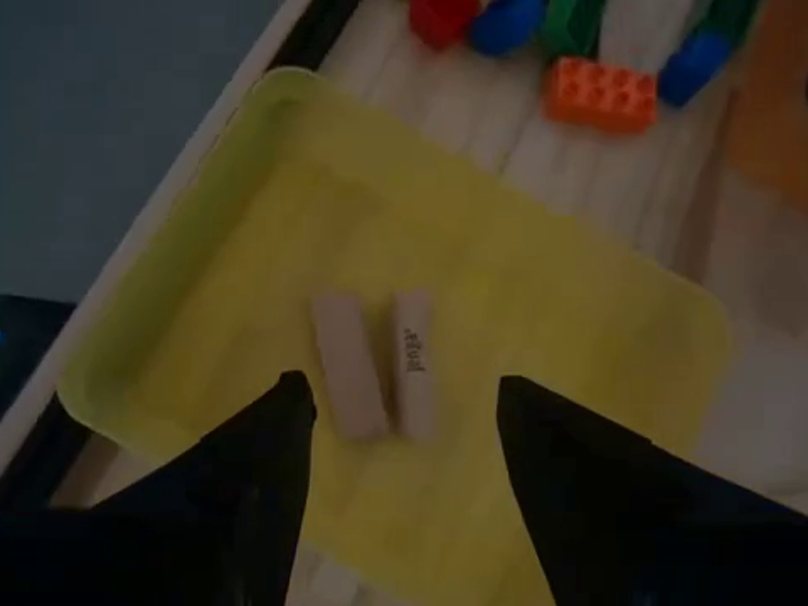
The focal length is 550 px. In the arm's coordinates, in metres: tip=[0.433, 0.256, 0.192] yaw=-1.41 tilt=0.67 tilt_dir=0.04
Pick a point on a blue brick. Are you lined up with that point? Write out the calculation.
Blue brick: pixel (702, 56)
Going straight down, the gripper lands at: (350, 455)
Offset right in the picture ≈ 0.215 m
Offset up in the picture ≈ 0.239 m
Picture right, in the arm's axes = (cos(yaw), sin(yaw)) = (cos(-1.41), sin(-1.41)) = (0.160, -0.987)
Picture up, in the arm's axes = (-sin(yaw), cos(yaw)) = (0.987, 0.160)
Move = offset right × picture right + offset up × picture up = 0.215 × (0.160, -0.987) + 0.239 × (0.987, 0.160) = (0.270, -0.174) m
Goal = tip + move = (0.433, 0.256) + (0.270, -0.174) = (0.703, 0.082) m
Distance to move = √(0.270² + (-0.174)²) = 0.321 m
Lined up (within 0.02 m)? 0.321 ≥ 0.02, so no
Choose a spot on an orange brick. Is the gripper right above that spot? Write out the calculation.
Orange brick: pixel (598, 95)
Going straight down, the gripper lands at: (350, 455)
Offset right in the picture ≈ 0.149 m
Offset up in the picture ≈ 0.214 m
Picture right, in the arm's axes = (cos(yaw), sin(yaw)) = (cos(-1.41), sin(-1.41)) = (0.160, -0.987)
Picture up, in the arm's axes = (-sin(yaw), cos(yaw)) = (0.987, 0.160)
Move = offset right × picture right + offset up × picture up = 0.149 × (0.160, -0.987) + 0.214 × (0.987, 0.160) = (0.235, -0.113) m
Goal = tip + move = (0.433, 0.256) + (0.235, -0.113) = (0.668, 0.143) m
Distance to move = √(0.235² + (-0.113)²) = 0.261 m
Lined up (within 0.02 m)? 0.261 ≥ 0.02, so no
